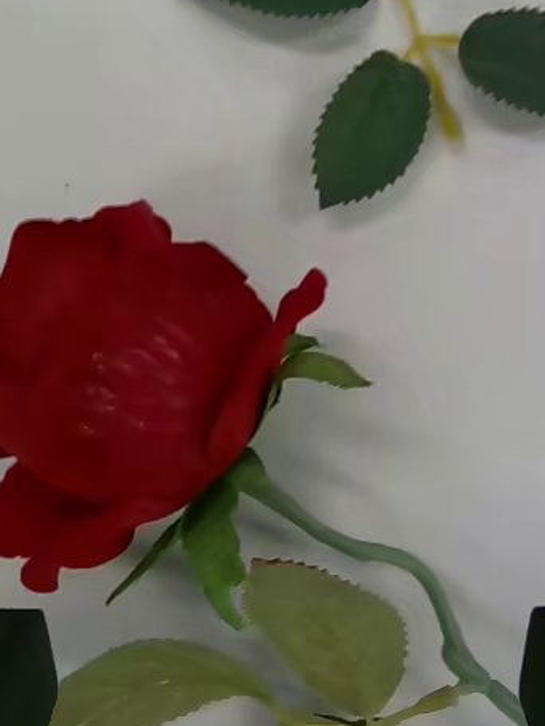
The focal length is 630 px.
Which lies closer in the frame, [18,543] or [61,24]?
[18,543]

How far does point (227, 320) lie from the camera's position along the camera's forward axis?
120 mm

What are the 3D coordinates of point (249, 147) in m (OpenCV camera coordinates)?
(-0.006, -0.060, 0.170)

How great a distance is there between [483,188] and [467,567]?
0.11m

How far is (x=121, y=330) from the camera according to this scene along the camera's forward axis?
0.11 metres

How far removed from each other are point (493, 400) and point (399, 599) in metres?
0.06

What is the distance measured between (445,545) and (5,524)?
12.1cm

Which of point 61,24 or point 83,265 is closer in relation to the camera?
point 83,265

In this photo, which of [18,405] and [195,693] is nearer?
[18,405]

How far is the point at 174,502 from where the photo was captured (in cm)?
12.0

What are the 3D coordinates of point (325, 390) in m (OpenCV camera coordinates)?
(0.015, 0.008, 0.178)

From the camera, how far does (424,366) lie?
0.582 ft

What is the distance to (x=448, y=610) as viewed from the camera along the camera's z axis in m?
0.18

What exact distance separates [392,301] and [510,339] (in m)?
0.04

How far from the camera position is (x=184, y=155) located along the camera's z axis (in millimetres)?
170

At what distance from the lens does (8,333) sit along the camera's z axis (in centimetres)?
11.2

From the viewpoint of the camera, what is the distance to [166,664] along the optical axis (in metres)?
0.15
